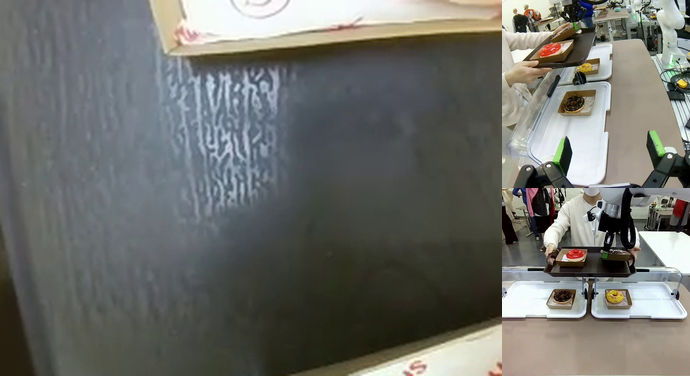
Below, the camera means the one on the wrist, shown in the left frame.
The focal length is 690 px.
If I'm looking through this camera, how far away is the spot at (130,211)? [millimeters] Roughly 193mm.
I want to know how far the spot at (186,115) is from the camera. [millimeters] 192mm or so.
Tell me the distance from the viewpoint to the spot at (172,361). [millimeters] 197mm or so.
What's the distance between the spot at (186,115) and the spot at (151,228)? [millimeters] ~33mm
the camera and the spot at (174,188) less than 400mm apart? yes
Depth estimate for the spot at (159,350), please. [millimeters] 196mm or so.
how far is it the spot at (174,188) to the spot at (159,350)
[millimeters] They're about 48mm apart.
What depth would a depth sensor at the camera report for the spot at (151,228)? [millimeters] I'd say 194mm.
